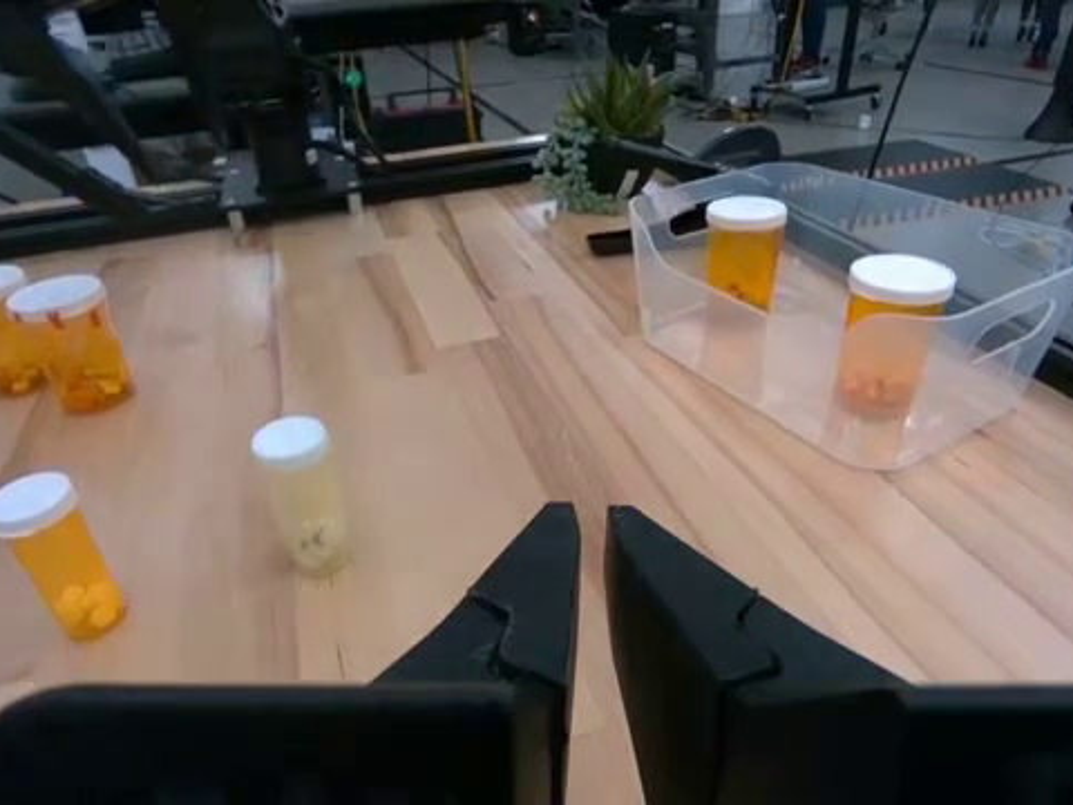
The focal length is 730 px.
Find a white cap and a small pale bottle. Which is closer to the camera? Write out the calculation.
White cap: at (34, 502), depth ≈ 24.6 cm
Small pale bottle: at (293, 439), depth ≈ 27.2 cm
Comparison: 24.6 < 27.2
Closer: white cap
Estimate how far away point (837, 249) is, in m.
0.491
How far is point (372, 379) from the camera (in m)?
0.429
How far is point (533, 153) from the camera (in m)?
0.774
